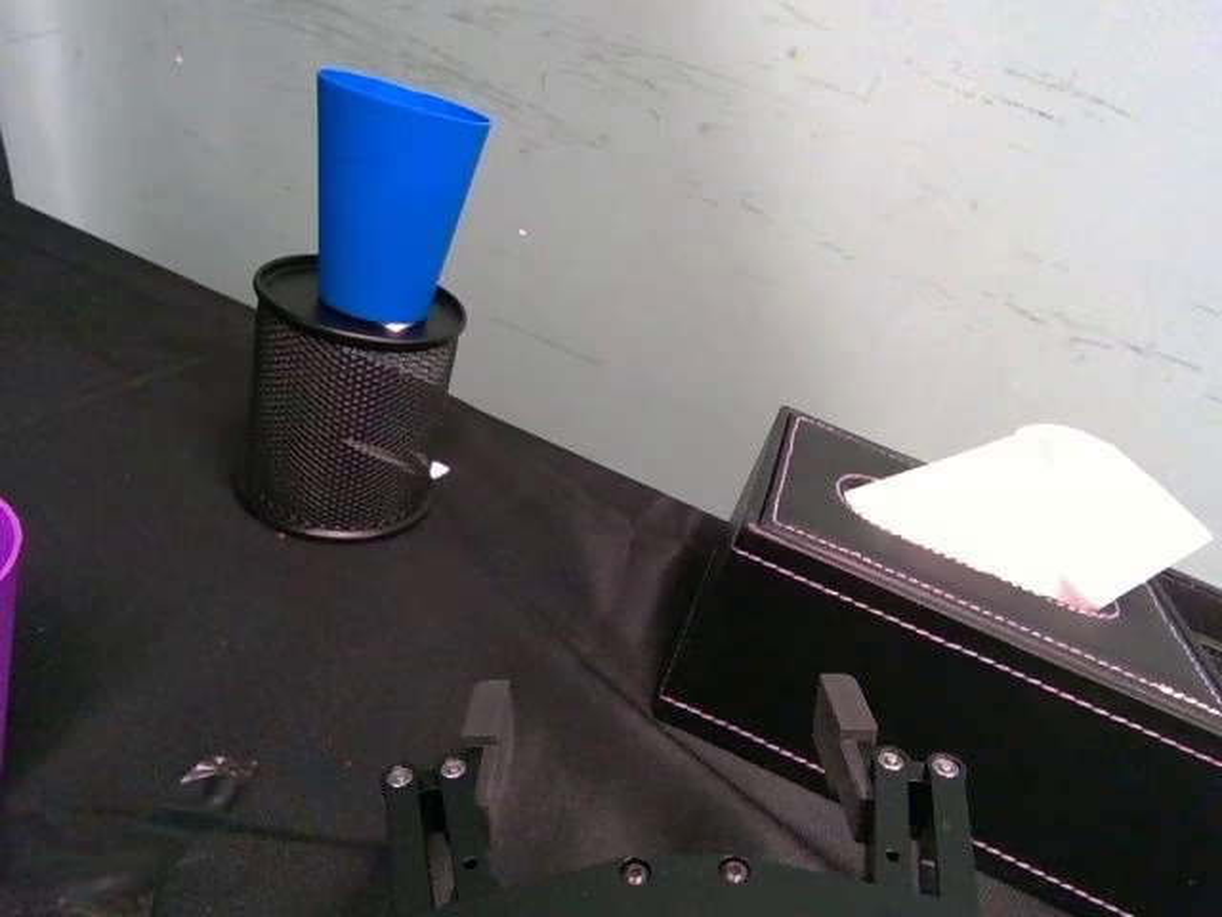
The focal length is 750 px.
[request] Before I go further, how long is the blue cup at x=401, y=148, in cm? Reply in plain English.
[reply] At full length, the blue cup at x=401, y=148 measures close to 9.4 centimeters.
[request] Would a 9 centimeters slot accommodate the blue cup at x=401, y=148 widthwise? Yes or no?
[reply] yes
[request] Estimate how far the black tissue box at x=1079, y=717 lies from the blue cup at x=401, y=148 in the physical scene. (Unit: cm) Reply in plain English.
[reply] The blue cup at x=401, y=148 and the black tissue box at x=1079, y=717 sit about 29.3 centimeters from each other.
